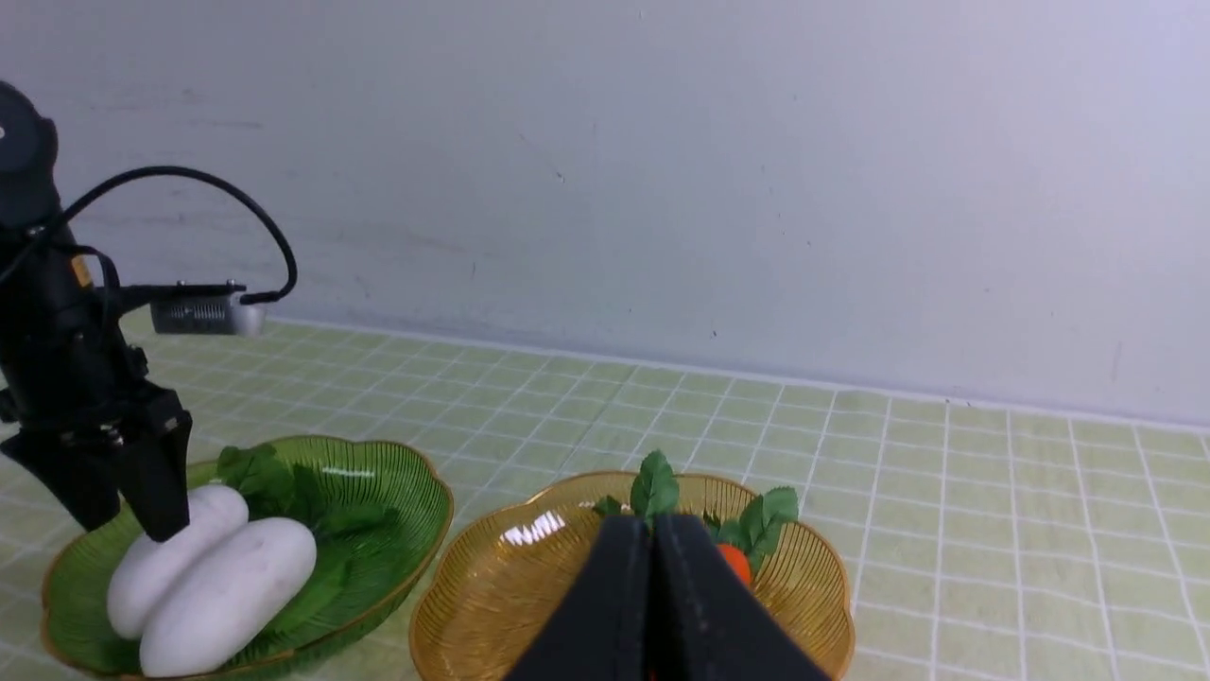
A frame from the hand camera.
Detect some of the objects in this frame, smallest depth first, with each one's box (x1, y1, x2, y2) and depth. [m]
white eggplant: [140, 517, 317, 677]; 0.503 m
orange oval plate: [409, 472, 856, 681]; 0.546 m
green leafy vegetable: [733, 487, 798, 574]; 0.556 m
green leafy vegetable: [630, 449, 680, 526]; 0.573 m
green oval plate: [42, 436, 454, 681]; 0.579 m
green leafy vegetable: [263, 550, 350, 633]; 0.579 m
green leafy vegetable: [216, 444, 295, 518]; 0.637 m

